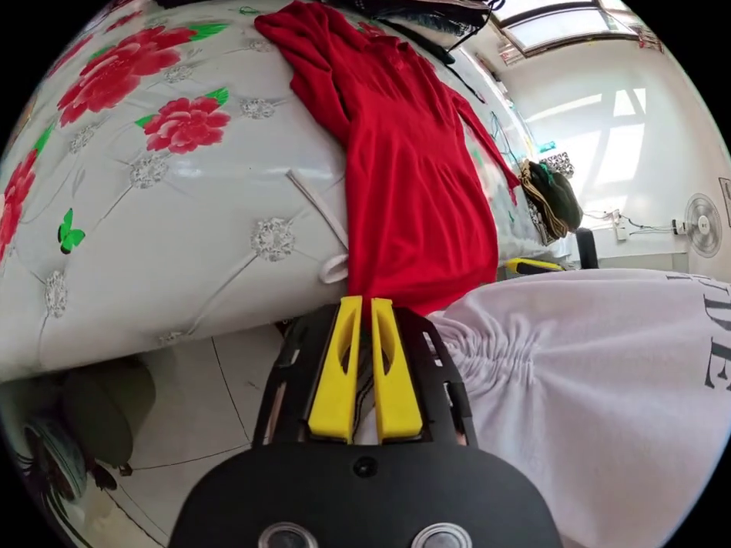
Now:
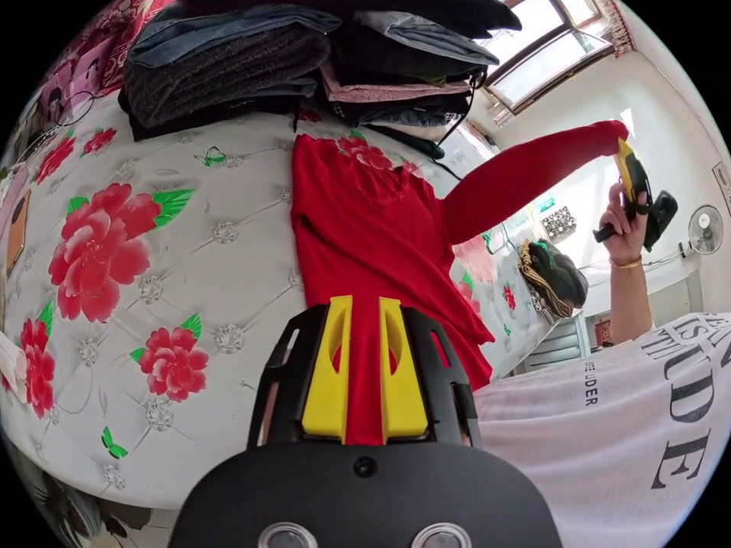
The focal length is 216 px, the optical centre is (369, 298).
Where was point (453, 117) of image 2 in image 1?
[467, 29]
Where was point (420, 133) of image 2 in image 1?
[434, 37]
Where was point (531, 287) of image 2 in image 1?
[529, 201]
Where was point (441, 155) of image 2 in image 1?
[452, 61]
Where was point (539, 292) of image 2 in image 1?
[537, 207]
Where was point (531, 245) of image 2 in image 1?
[531, 163]
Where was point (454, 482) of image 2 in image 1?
on the gripper
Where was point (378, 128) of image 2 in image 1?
[394, 25]
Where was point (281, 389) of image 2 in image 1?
on the gripper
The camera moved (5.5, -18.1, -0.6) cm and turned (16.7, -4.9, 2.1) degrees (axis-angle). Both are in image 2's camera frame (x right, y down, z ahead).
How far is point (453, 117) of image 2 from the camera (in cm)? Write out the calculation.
Match in image 1: (467, 29)
Lens distortion: too large to triangulate
Estimated depth ≈ 49.9 cm
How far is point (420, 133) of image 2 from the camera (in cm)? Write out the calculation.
Match in image 1: (434, 37)
Lens distortion: too large to triangulate
Estimated depth ≈ 56.0 cm
